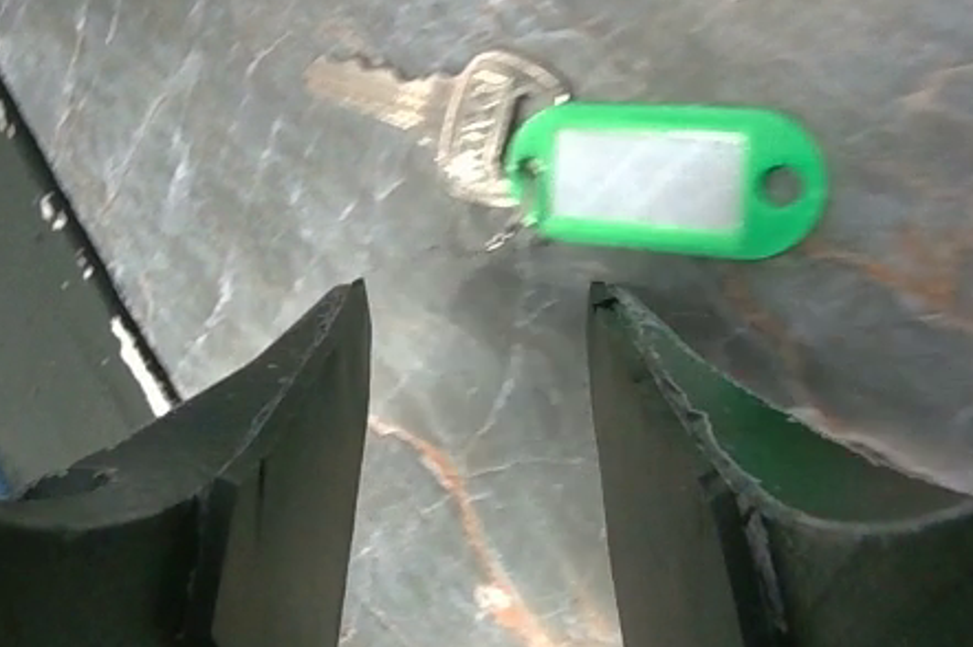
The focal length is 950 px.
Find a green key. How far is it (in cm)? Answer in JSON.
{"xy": [696, 181], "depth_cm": 14.3}
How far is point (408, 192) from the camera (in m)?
0.169
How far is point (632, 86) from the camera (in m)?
0.149
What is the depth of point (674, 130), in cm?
14.4
